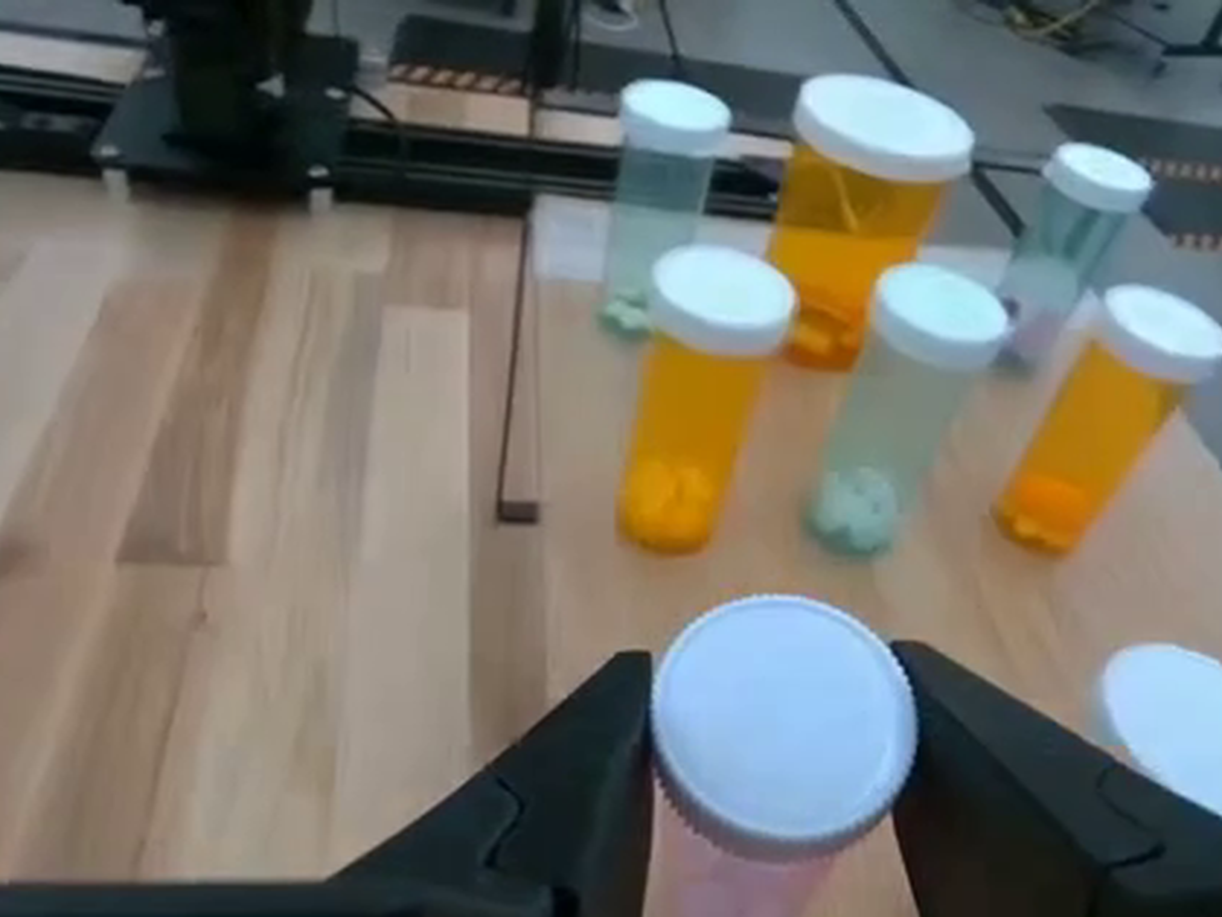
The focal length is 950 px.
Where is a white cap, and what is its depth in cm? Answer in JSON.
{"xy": [787, 723], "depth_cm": 9.3}
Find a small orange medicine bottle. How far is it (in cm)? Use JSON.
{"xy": [723, 307], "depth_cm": 17.1}
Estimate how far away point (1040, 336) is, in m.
0.285
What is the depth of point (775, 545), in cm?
21.7
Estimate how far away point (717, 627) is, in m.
0.099
